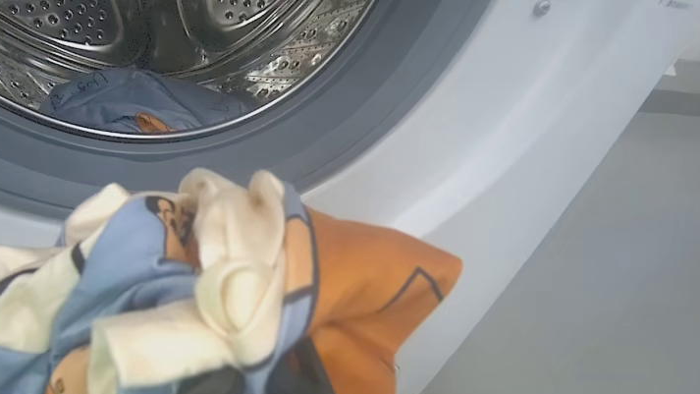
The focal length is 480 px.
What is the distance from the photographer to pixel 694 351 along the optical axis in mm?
738

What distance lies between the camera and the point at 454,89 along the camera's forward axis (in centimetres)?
28.1

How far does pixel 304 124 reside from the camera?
0.28 meters

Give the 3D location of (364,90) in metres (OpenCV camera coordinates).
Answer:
(0.007, -0.058, 0.273)

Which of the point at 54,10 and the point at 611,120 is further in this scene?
the point at 54,10

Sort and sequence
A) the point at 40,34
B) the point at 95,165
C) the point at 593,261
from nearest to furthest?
the point at 95,165 → the point at 40,34 → the point at 593,261

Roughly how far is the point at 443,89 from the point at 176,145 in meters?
0.16

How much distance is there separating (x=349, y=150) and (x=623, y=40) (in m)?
0.15

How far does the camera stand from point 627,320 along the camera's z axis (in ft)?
2.46

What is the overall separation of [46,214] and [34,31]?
10.59 inches

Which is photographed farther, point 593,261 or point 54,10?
point 593,261

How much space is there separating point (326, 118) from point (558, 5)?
12.9 cm

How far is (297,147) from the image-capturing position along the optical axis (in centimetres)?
27.5

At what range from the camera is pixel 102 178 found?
247 millimetres

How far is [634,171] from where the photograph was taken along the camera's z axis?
1125 millimetres

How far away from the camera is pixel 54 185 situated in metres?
0.22

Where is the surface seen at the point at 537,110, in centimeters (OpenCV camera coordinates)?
(10.6, -4.9, 29.9)

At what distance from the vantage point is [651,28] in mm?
278

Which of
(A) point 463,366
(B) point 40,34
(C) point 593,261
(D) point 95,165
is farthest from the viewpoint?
(C) point 593,261

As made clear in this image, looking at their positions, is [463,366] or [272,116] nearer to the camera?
[272,116]

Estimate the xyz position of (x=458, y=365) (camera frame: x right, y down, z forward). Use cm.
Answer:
(13.0, 20.5, 59.9)

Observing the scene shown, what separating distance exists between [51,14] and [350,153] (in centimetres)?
33.3
